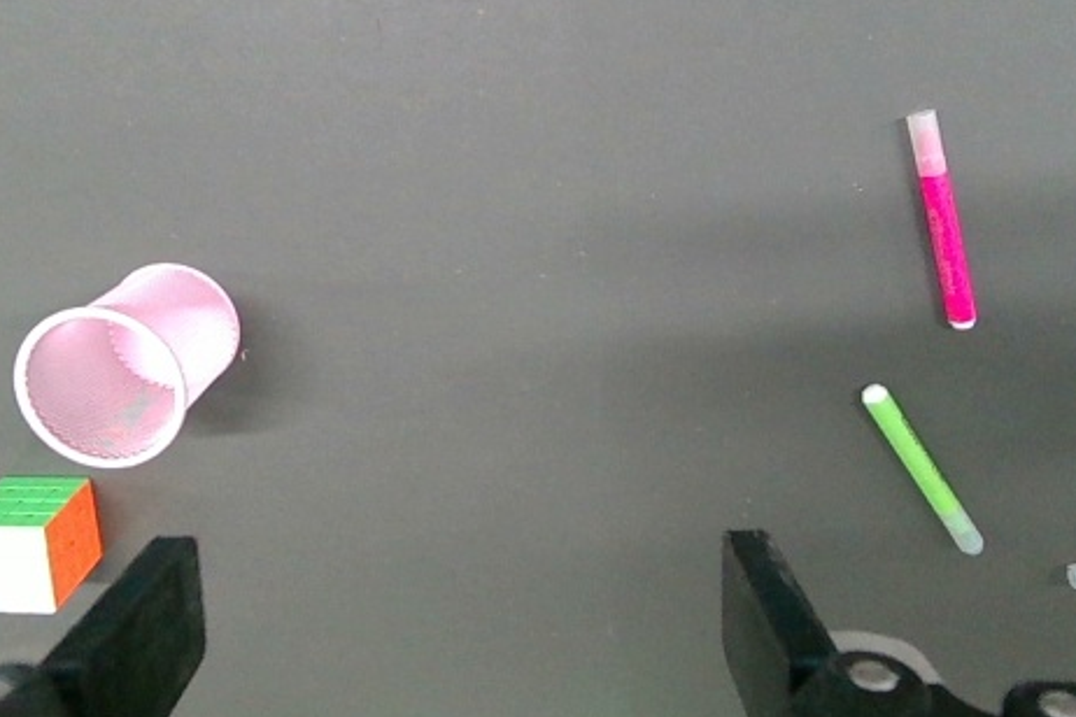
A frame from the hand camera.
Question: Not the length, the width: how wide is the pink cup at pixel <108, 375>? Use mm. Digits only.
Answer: 82

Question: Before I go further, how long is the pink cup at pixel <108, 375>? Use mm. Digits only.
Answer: 126

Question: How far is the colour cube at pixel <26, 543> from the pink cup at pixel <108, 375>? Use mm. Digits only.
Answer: 114

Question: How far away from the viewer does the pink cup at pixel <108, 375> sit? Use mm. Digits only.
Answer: 535

